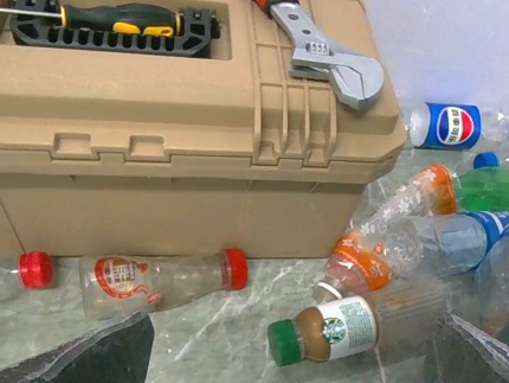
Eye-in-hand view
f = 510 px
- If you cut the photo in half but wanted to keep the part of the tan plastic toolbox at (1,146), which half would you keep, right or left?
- left
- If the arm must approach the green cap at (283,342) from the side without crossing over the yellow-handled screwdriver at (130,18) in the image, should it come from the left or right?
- right
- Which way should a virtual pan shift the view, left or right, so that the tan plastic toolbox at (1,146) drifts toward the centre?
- left
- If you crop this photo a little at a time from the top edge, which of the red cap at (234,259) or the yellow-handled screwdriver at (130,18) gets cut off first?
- the yellow-handled screwdriver
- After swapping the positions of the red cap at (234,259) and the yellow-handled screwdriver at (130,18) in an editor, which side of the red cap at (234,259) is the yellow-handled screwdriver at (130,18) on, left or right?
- right
